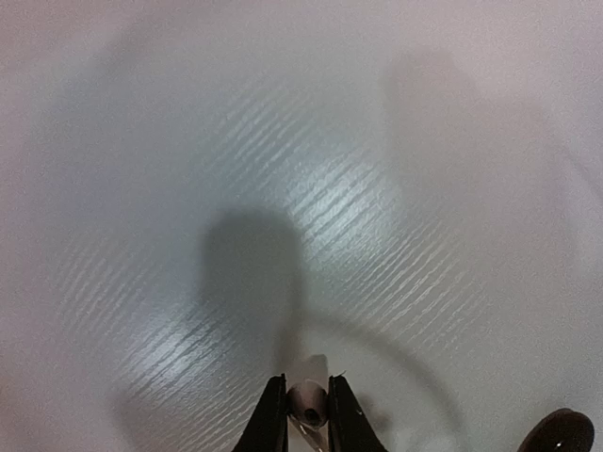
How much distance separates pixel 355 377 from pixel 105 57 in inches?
7.15

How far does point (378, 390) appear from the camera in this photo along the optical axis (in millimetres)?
117

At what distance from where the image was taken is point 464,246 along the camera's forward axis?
4.73 inches

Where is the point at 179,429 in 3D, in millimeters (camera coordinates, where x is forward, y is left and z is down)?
(113, 54, 89)

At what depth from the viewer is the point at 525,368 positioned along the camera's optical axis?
0.119 meters

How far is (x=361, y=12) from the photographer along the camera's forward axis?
124 millimetres

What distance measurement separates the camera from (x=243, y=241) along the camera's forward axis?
117mm

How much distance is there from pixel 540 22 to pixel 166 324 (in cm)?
25.4

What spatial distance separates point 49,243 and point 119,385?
0.071 meters

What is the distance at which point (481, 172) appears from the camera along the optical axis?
0.399 feet

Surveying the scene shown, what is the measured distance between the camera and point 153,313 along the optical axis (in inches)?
4.54

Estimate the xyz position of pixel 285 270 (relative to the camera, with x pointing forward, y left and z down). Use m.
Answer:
(0.117, 0.006, 0.017)

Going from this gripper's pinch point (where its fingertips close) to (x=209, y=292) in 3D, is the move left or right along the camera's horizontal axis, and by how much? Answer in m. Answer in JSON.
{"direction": "left", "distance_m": 0.036}

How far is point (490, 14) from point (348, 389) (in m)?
0.188

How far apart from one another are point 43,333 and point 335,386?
137 millimetres

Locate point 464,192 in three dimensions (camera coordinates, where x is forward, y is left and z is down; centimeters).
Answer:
(12.1, -6.7, -1.3)

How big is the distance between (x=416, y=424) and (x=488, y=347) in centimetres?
4.6

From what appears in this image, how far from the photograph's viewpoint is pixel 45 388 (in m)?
0.111

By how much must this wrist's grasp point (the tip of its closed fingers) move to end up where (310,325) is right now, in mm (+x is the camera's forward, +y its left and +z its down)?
(24, -2, -15)

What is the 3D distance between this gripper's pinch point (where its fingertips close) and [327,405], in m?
0.012

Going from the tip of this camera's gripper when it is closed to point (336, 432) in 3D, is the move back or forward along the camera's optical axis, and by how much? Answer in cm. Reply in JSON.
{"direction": "back", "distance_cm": 2.9}

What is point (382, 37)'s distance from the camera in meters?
0.123
